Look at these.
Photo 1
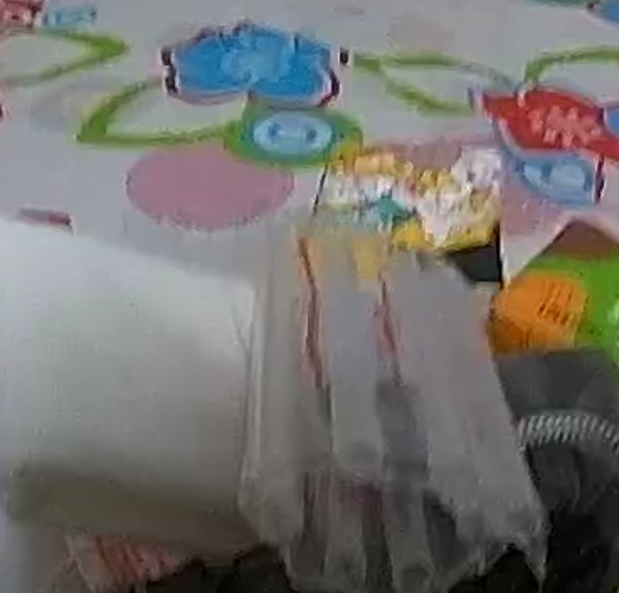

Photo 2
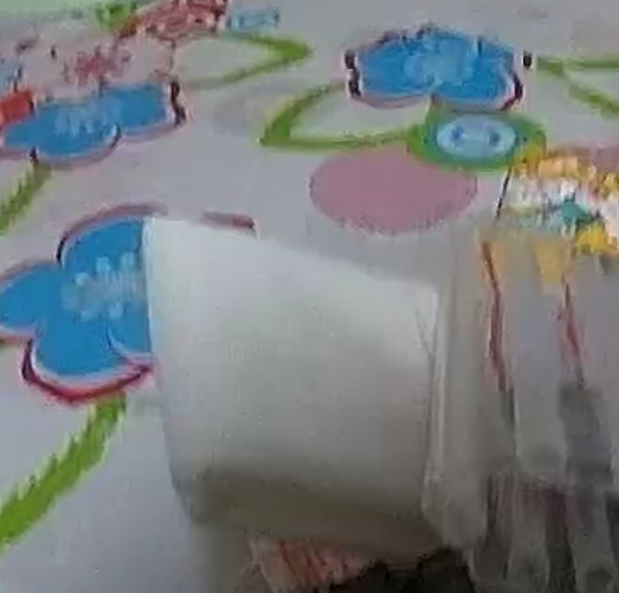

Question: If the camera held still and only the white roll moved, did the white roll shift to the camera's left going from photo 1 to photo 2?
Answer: No

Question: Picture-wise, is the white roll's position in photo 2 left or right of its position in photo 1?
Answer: Right

